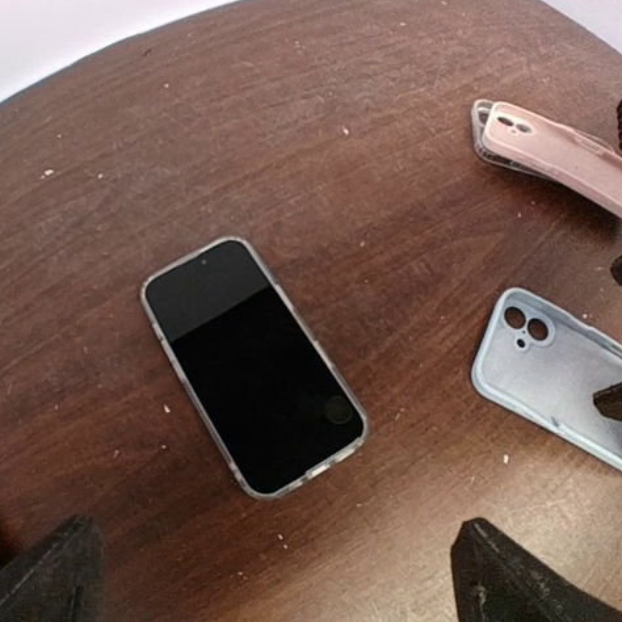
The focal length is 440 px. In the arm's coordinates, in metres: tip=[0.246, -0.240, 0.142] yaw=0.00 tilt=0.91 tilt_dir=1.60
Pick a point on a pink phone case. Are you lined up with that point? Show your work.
Pink phone case: pixel (575, 159)
Spot straight below the gripper: (285, 541)
Error right in the picture: about 0.248 m
Error up in the picture: about 0.267 m
Picture right, in the arm's axes = (cos(yaw), sin(yaw)) = (cos(0.00), sin(0.00)) = (1.000, 0.000)
Picture up, in the arm's axes = (-sin(yaw), cos(yaw)) = (0.000, 1.000)
Move = error right * picture right + error up * picture up = 0.248 * (1.000, 0.000) + 0.267 * (0.000, 1.000) = (0.248, 0.267) m
Goal = tip + move = (0.246, -0.240) + (0.248, 0.267) = (0.494, 0.027) m
Distance to move = sqrt(0.248^2 + 0.267^2) = 0.364 m
Lined up (within 0.02 m)? 0.364 >= 0.02, so no
